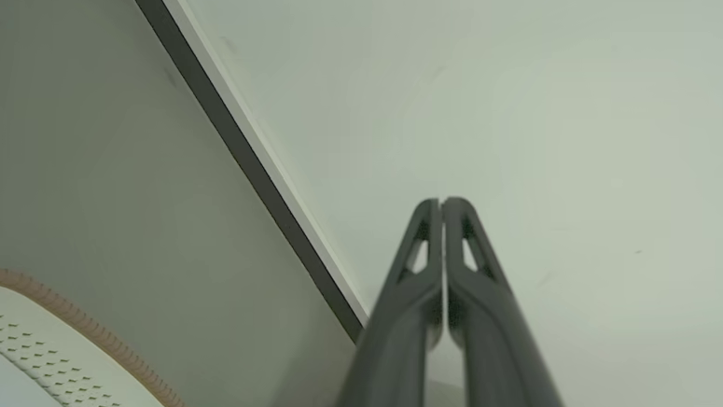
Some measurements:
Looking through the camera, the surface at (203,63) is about 70.6 cm away.
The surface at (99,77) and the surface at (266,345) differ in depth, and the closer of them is the surface at (99,77).
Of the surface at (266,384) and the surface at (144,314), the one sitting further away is the surface at (266,384).
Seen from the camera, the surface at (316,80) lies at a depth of 68.7 cm.
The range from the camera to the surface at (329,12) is 62.2 cm.
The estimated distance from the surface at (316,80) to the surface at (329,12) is 10.4 cm.
